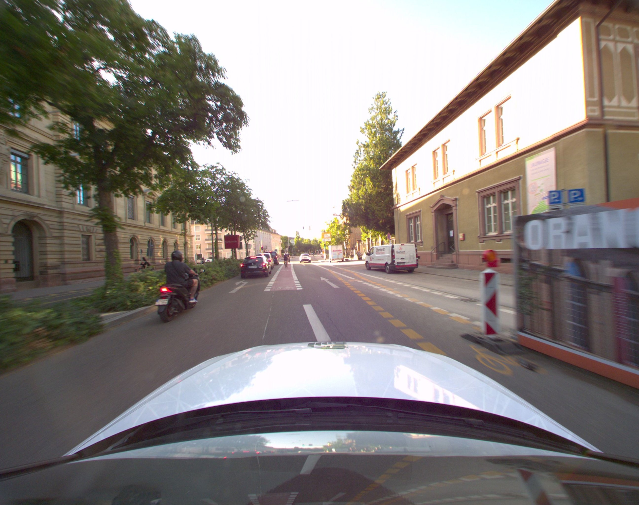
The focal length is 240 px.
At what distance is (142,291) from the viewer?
308 inches

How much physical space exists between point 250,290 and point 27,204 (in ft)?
57.8

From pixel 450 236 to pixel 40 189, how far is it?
29.8 meters

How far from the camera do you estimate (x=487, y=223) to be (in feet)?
44.8

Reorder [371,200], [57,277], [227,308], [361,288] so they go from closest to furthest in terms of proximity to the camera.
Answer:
[227,308], [361,288], [57,277], [371,200]

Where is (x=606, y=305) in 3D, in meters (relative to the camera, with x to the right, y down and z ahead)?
(3.18, 0.60, 2.69)

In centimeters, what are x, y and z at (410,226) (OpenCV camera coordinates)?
(805, -228, 2235)

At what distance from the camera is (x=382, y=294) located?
8.61 m

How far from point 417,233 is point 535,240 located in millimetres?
18111

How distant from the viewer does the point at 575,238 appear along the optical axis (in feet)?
9.79

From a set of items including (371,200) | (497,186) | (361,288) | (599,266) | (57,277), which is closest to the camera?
(599,266)

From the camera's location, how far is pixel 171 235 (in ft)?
119

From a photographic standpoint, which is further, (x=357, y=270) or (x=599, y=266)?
(x=357, y=270)

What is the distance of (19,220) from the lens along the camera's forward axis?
50.3 ft

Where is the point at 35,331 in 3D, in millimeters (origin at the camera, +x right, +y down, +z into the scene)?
(-4607, 1268, 3820)

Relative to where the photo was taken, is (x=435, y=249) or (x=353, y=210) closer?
(x=435, y=249)

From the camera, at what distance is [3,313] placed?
13.4ft

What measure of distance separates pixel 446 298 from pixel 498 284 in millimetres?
4021

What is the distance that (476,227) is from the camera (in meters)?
14.2

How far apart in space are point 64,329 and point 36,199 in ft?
66.3

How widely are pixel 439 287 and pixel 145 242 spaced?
33530mm

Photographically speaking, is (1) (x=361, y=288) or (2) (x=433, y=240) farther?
(2) (x=433, y=240)

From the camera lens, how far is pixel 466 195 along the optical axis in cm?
1491
